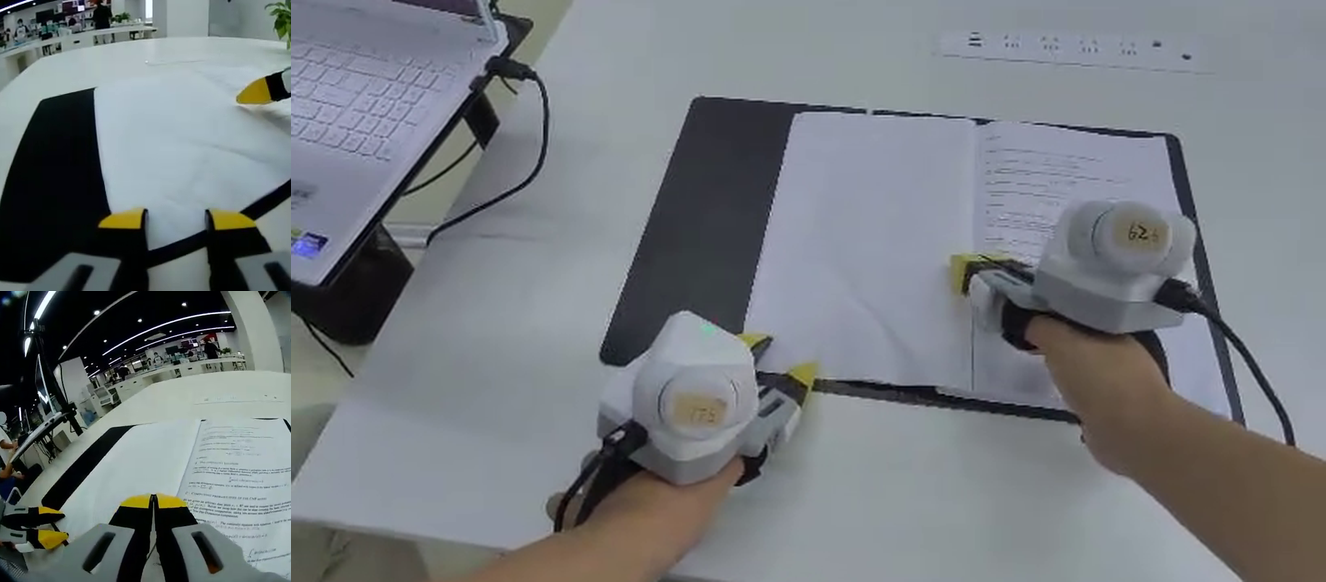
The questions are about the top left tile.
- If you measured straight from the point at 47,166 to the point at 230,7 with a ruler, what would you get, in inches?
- ~139.6 in
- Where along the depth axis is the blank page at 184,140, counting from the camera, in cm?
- That's 18.7 cm.
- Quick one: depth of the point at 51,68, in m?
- Depth: 0.566 m.
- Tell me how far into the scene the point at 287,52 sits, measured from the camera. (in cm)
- Maybe 65.3 cm.
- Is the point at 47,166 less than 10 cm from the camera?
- No.
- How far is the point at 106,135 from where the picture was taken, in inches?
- It's roughly 8.3 in from the lens.
